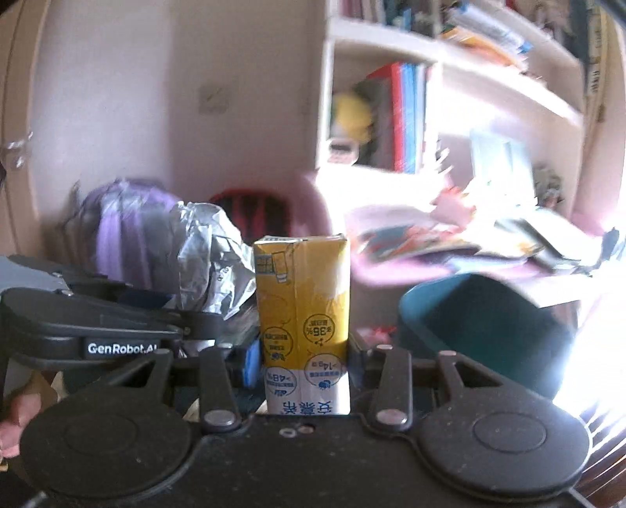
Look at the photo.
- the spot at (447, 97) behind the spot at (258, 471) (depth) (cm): 72.4
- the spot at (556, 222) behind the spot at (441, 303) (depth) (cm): 25.3
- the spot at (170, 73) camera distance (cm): 65.7
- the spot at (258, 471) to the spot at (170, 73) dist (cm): 96.2
